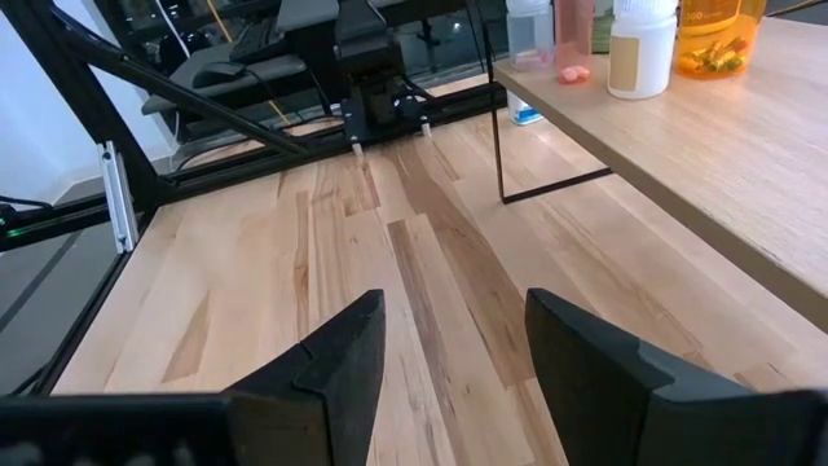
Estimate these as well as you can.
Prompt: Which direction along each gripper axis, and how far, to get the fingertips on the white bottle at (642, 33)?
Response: Right by 11.1 centimeters, up by 8.0 centimeters, forward by 16.1 centimeters.

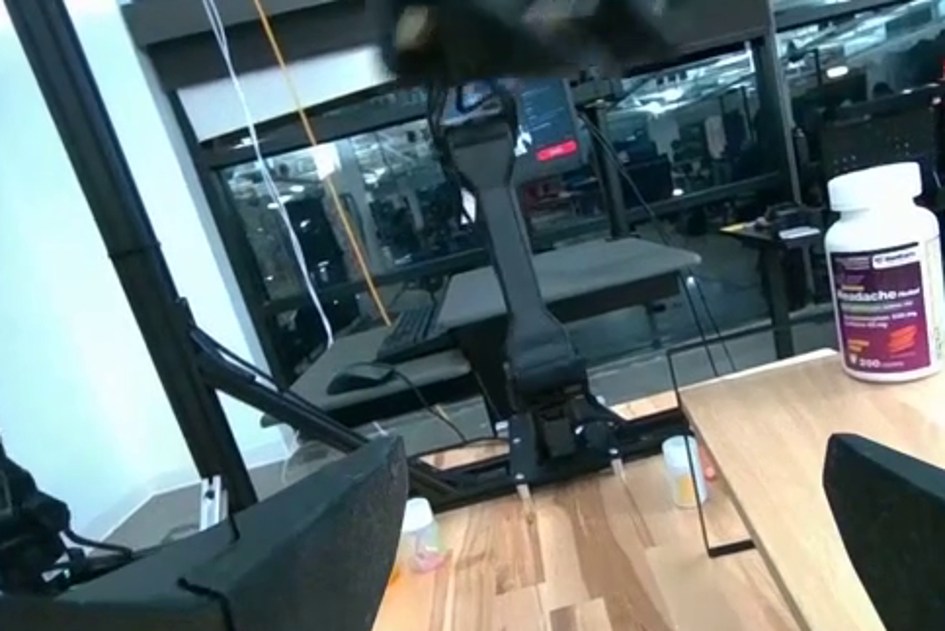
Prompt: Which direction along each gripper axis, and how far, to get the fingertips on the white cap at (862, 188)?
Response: Right by 16.3 centimeters, up by 1.8 centimeters, forward by 28.5 centimeters.

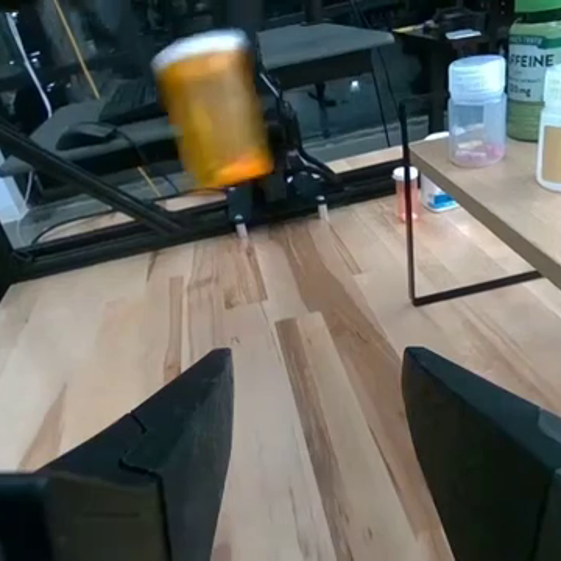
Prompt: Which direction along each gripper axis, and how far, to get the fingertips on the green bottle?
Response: Right by 15.0 centimeters, up by 9.1 centimeters, forward by 23.0 centimeters.

